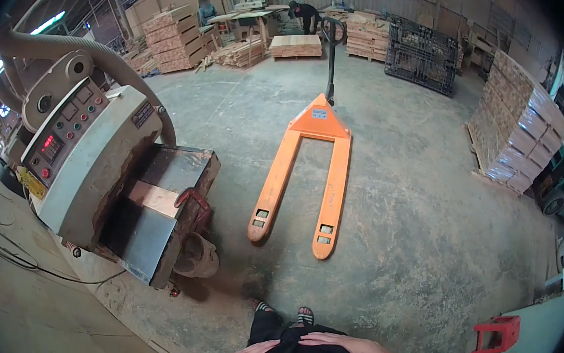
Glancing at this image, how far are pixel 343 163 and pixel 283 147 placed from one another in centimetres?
63.3

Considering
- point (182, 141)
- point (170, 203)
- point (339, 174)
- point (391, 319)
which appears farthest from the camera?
point (182, 141)

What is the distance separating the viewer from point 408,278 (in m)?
1.344

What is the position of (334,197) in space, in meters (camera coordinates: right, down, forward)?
(0.439, 0.172, 1.723)

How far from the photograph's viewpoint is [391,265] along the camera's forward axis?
1.433 m

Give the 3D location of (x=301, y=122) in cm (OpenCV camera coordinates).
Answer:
(21.1, -57.3, 217.5)

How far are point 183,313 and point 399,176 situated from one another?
94.66 inches

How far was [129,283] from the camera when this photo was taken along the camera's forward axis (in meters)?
1.488

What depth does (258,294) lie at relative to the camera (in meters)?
1.401

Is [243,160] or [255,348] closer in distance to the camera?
[255,348]

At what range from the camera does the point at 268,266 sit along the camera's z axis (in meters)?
1.517

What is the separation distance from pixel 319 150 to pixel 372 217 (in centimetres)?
86.7

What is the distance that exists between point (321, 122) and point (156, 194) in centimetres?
172.7

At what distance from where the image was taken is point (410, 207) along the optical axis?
169.6 centimetres

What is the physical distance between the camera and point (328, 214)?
1.645 metres

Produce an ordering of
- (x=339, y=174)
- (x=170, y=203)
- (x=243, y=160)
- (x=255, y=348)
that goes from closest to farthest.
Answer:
(x=255, y=348) < (x=170, y=203) < (x=339, y=174) < (x=243, y=160)

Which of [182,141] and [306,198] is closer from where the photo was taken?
[306,198]

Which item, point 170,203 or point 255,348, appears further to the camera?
point 170,203

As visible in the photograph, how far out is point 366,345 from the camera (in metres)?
0.351

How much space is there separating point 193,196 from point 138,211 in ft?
0.994

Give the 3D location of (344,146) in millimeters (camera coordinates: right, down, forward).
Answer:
(643, -311, 2064)

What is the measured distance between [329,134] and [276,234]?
3.826ft

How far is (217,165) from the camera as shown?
1.024 metres
